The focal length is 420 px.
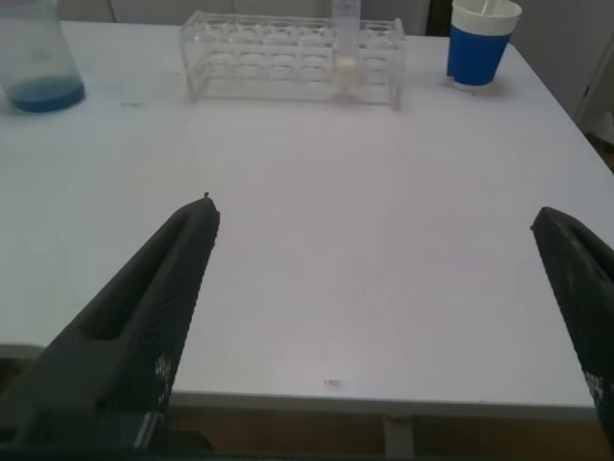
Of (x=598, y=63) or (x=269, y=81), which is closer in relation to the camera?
(x=269, y=81)

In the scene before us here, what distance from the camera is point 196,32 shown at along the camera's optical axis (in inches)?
18.17

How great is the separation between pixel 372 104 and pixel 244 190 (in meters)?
0.20

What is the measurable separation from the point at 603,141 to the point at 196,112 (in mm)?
1778

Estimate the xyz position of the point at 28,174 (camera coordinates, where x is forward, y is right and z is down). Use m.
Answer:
(0.387, -0.245, -0.049)

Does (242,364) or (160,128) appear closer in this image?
(242,364)

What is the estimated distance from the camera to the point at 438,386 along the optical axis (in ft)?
0.76

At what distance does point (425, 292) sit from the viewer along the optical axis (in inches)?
11.04

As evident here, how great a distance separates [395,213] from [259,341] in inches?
6.09

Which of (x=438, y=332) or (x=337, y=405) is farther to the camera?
(x=438, y=332)

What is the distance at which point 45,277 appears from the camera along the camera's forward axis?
0.986 ft

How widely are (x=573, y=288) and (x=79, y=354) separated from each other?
10.8cm

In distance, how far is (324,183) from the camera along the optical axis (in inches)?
14.55

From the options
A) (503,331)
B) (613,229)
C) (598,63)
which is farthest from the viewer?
(598,63)

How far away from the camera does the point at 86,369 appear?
0.07 m

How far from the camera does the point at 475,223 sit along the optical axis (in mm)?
328

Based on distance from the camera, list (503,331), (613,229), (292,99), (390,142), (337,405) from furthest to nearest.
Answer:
1. (292,99)
2. (390,142)
3. (613,229)
4. (503,331)
5. (337,405)

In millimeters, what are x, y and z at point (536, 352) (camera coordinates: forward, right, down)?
(244, 142, 76)

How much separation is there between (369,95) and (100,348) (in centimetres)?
45.0

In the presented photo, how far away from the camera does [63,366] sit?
0.233ft

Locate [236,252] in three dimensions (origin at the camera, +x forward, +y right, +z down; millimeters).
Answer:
(312, -51, 17)

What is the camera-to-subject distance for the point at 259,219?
13.30 inches

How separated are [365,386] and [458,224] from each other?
0.523 ft
